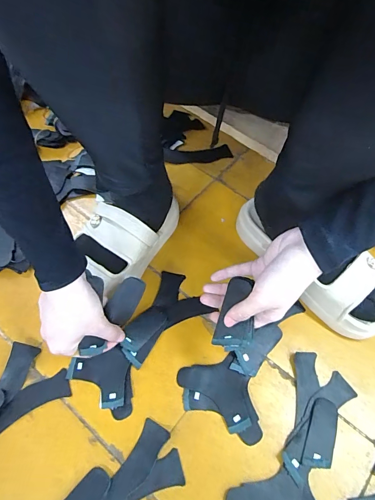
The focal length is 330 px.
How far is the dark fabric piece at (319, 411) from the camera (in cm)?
39.8
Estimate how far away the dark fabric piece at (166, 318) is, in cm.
45.5
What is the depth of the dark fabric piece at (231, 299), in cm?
36.8
